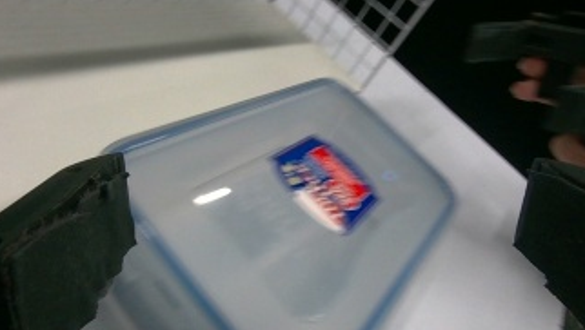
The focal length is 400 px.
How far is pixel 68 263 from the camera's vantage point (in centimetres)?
6.8

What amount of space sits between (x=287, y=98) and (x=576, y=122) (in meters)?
0.151

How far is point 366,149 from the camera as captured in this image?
0.247 meters

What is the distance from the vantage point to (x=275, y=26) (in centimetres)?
41.6

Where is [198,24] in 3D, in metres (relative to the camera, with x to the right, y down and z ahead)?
(-0.083, -0.124, 0.344)

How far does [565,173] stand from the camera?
79mm

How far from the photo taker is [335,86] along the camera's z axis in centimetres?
27.5

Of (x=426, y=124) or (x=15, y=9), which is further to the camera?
(x=426, y=124)

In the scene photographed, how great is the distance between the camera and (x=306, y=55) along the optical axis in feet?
1.328

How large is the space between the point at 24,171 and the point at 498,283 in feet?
1.127

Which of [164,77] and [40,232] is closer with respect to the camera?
[40,232]

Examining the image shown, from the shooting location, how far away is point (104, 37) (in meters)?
0.274

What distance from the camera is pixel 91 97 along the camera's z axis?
0.766 feet

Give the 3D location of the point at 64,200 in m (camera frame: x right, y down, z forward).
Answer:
(-0.040, 0.006, 0.069)

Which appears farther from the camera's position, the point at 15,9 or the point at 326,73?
the point at 326,73

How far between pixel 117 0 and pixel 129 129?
14.4 centimetres

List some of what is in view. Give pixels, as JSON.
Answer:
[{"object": "container", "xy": [284, 231]}]

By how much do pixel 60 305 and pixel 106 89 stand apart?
205mm
